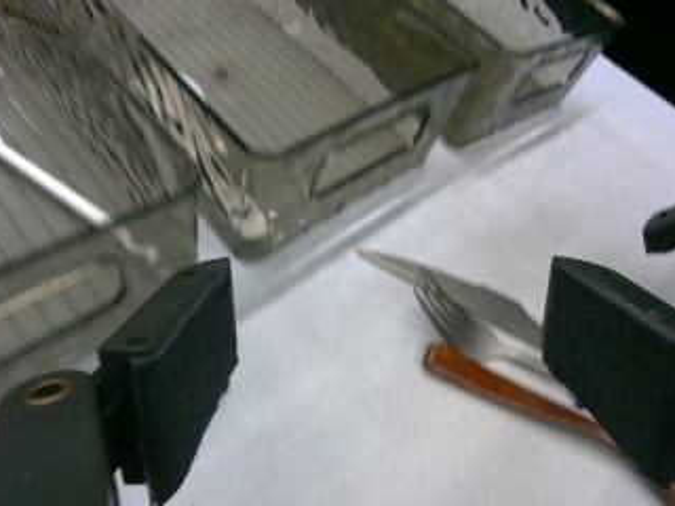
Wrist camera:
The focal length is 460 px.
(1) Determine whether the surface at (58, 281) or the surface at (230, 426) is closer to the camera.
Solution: surface at (58, 281)
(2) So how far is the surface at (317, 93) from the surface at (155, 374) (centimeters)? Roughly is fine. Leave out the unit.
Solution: 28
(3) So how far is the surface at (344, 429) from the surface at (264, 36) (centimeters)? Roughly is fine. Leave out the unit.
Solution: 28
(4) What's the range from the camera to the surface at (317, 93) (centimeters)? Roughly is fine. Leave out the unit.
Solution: 32
